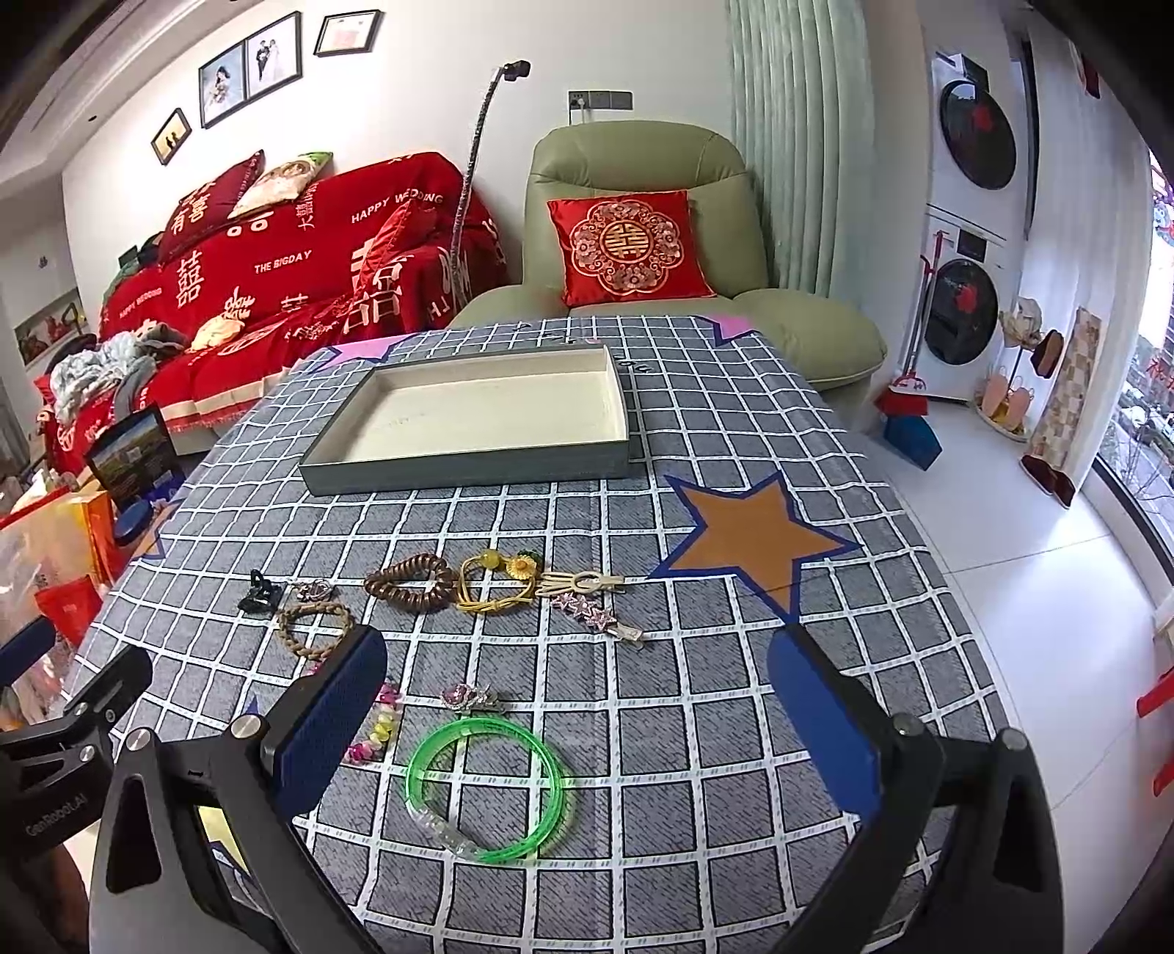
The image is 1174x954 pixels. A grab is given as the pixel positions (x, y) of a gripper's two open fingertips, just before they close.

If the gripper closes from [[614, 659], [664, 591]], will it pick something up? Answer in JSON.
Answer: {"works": false, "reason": "slips"}

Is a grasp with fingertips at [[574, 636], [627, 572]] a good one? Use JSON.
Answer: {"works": true}

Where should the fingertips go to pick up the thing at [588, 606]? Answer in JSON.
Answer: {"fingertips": [[575, 638], [627, 571]]}

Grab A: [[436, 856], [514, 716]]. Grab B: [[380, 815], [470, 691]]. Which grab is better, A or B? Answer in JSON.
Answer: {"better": "A", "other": "slips"}

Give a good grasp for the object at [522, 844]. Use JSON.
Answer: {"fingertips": [[418, 848], [544, 730]]}

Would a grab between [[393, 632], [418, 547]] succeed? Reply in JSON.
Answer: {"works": true}

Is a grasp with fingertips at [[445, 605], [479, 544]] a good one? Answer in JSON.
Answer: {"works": false, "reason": "slips"}

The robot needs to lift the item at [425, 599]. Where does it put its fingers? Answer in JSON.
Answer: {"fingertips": [[360, 587], [464, 591]]}

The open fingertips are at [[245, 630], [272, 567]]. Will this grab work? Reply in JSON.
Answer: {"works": true}

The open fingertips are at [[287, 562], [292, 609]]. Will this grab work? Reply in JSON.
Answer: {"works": false, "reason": "misses"}

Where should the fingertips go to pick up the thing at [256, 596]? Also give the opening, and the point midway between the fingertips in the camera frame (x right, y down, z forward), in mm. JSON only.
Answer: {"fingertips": [[254, 623], [269, 572]], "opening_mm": 49, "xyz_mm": [-232, 70, 270]}

